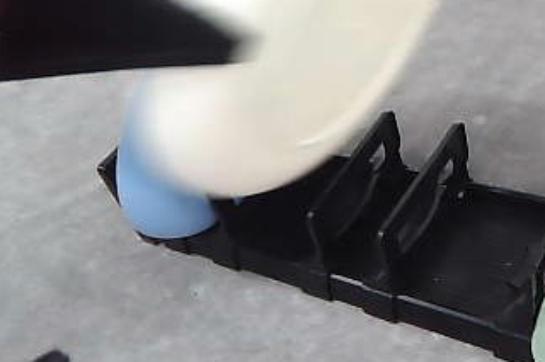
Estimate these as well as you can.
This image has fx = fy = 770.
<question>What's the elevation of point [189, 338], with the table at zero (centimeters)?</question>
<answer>0.0</answer>
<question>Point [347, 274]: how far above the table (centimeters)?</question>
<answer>1.8</answer>
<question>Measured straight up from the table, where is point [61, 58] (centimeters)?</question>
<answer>27.5</answer>
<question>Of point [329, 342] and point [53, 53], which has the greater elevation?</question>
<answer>point [53, 53]</answer>
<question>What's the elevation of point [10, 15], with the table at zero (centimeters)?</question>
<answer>29.5</answer>
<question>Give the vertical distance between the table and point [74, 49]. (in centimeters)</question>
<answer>27.6</answer>
